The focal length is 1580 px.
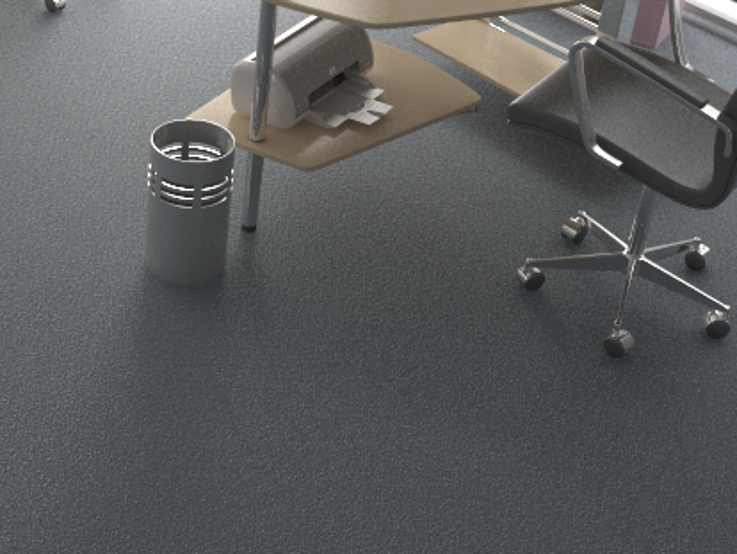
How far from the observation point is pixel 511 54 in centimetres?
491

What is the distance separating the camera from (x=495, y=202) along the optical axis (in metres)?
4.47

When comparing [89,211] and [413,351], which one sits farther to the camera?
[89,211]

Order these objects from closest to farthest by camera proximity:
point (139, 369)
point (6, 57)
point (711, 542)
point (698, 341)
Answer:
point (711, 542) < point (139, 369) < point (698, 341) < point (6, 57)

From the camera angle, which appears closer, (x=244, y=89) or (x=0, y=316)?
(x=0, y=316)

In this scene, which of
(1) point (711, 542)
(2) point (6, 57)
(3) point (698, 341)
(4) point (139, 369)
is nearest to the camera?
(1) point (711, 542)

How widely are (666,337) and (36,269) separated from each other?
1.58 meters

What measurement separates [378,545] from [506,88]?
73.1 inches

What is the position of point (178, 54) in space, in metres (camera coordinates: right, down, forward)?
(-0.60, -0.71, 4.98)

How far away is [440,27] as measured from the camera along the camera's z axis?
197 inches

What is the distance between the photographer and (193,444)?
348cm

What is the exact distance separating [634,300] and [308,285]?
835 mm

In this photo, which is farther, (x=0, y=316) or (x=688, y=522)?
(x=0, y=316)

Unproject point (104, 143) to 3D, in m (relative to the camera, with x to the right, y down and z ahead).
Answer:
(-0.76, -0.38, 4.48)

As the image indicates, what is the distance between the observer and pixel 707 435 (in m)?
3.74

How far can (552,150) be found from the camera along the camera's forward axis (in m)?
4.74

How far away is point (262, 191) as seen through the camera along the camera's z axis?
4371mm

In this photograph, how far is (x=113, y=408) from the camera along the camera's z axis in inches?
140

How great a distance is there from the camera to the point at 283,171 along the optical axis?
14.7 feet

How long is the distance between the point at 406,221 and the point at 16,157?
1.10 metres

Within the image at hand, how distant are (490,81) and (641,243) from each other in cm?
93

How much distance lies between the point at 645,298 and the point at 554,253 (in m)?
0.27

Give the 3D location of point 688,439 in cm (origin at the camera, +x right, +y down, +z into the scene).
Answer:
(72, 37, 372)
